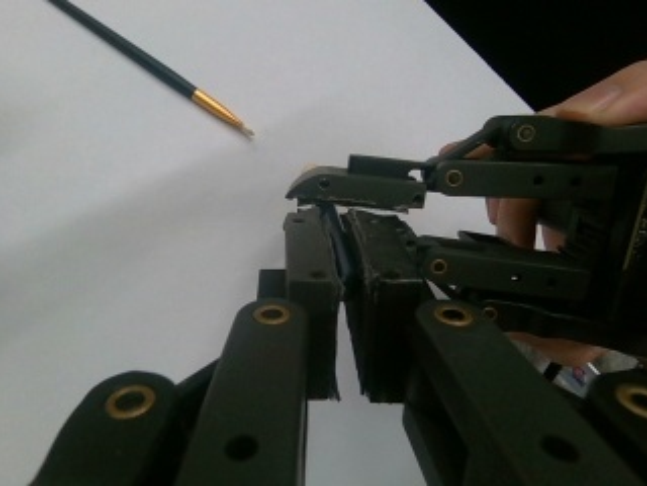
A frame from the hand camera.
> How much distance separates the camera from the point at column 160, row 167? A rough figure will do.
about 9 inches
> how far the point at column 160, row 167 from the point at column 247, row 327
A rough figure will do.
about 7 inches
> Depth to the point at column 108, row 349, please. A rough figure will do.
about 7 inches
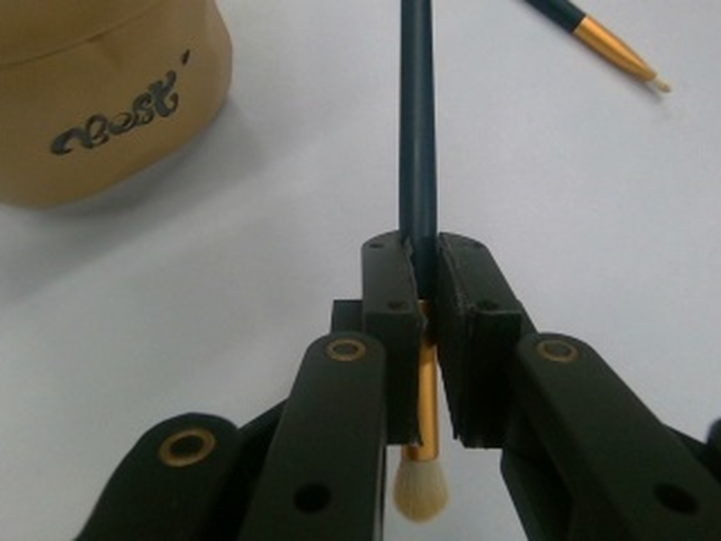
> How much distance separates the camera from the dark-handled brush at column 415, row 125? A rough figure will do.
about 4 inches
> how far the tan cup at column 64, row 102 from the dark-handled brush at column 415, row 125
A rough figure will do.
about 3 inches
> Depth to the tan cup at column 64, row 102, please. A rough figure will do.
about 4 inches
